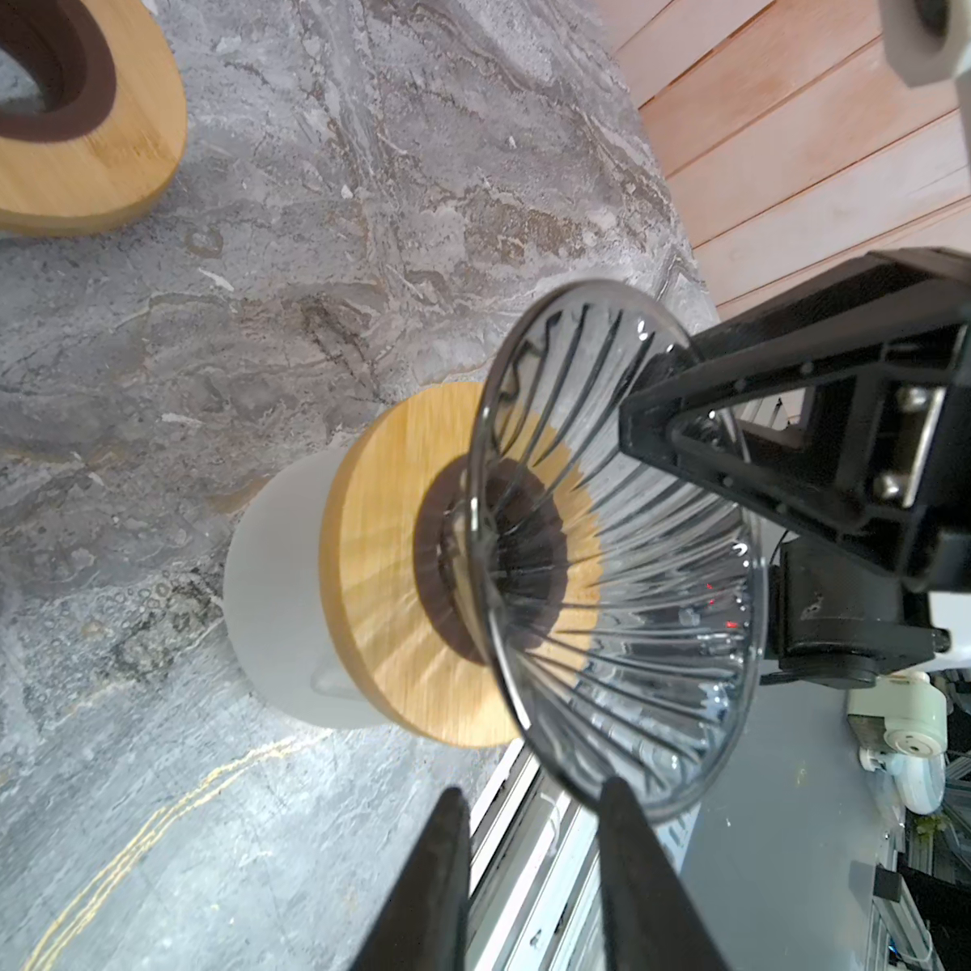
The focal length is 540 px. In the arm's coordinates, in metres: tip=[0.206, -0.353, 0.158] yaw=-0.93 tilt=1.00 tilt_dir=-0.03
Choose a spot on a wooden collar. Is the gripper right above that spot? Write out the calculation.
Wooden collar: pixel (385, 571)
Where the gripper would land: (244, 732)
Error right in the image ≈ -0.004 m
Error up in the image ≈ 0.044 m
Image right, in the arm's axes = (cos(yaw), sin(yaw)) = (cos(-0.93), sin(-0.93)) = (0.598, -0.802)
Image up, in the arm's axes = (-sin(yaw), cos(yaw)) = (0.802, 0.598)
Move = error right × image right + error up × image up = -0.004 × (0.598, -0.802) + 0.044 × (0.802, 0.598) = (0.033, 0.030) m
Goal = tip + move = (0.206, -0.353) + (0.033, 0.030) = (0.239, -0.323) m
Distance to move = √(0.033² + 0.030²) = 0.045 m
Lined up (within 0.02 m)? 0.045 ≥ 0.02, so no
